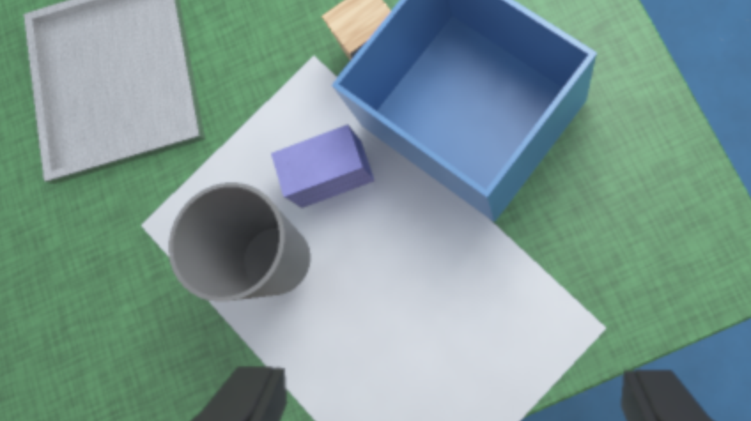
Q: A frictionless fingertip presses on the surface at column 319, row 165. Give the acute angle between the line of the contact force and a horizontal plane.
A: Roughly 90 degrees
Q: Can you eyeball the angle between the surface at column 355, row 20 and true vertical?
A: Roughly 90 degrees
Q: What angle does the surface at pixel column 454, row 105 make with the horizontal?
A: Roughly 0 degrees
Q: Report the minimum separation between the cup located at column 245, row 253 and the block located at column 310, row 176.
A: Roughly 1.2 centimeters
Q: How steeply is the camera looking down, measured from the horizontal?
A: Roughly 73 degrees
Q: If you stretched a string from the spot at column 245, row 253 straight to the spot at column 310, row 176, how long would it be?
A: Roughly 9.1 centimeters
